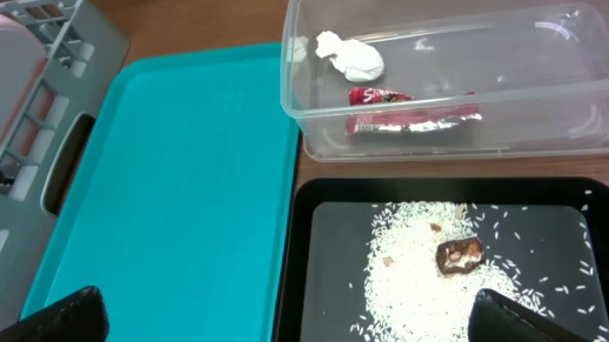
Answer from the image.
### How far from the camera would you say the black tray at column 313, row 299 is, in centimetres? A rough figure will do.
37cm.

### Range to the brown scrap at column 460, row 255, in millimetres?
328mm.

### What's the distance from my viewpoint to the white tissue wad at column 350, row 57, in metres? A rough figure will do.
0.44m.

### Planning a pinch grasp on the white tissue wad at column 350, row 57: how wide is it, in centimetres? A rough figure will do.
4cm.

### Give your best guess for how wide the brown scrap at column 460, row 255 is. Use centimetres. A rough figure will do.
3cm.

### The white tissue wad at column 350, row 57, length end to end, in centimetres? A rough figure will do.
9cm.

